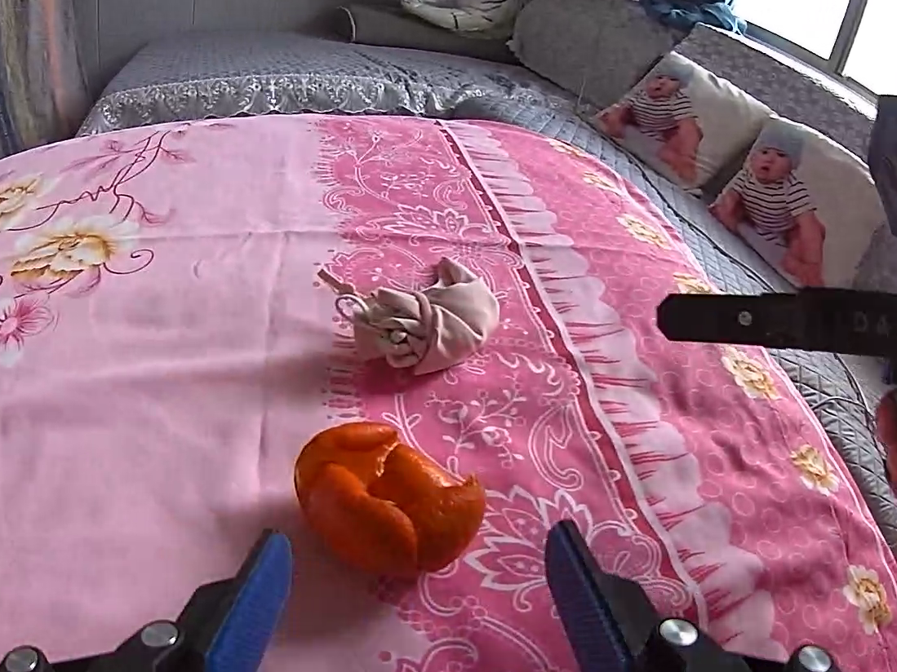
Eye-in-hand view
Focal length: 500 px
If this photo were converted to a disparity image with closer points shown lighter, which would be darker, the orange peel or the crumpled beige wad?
the crumpled beige wad
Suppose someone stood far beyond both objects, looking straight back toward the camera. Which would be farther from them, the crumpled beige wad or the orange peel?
the orange peel
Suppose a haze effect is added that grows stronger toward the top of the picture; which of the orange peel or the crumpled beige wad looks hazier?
the crumpled beige wad
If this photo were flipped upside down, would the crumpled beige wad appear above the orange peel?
no
